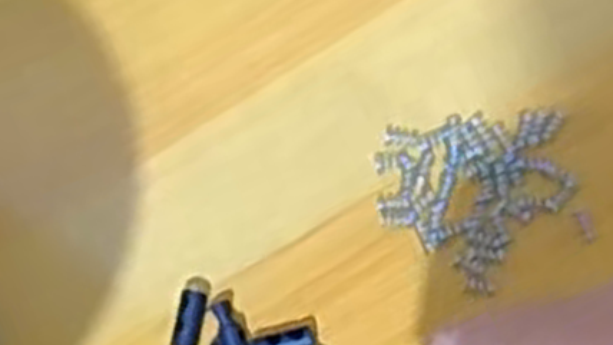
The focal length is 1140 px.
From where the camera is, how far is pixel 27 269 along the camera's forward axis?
0.356 m

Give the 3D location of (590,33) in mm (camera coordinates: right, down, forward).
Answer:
(91, -44, 360)

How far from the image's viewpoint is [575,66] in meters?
0.359

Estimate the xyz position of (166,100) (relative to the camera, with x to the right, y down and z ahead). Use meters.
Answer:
(-0.044, -0.023, 0.363)

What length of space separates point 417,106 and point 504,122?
2.8 cm

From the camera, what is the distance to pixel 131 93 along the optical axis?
1.196ft

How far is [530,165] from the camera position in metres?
0.353

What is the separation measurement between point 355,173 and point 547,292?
0.069 m

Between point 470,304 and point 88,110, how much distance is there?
13.4 cm

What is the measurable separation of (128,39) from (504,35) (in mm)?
121

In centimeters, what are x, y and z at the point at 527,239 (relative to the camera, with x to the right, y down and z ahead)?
(6.8, 2.1, 34.8)

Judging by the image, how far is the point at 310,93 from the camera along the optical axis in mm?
362

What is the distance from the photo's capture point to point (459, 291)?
0.346m

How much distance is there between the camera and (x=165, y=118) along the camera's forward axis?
362 millimetres

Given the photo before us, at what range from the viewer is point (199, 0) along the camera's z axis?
0.367m

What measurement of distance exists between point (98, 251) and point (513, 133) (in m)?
0.134

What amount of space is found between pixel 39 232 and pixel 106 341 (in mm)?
40

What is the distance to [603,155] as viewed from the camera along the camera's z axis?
0.350 m
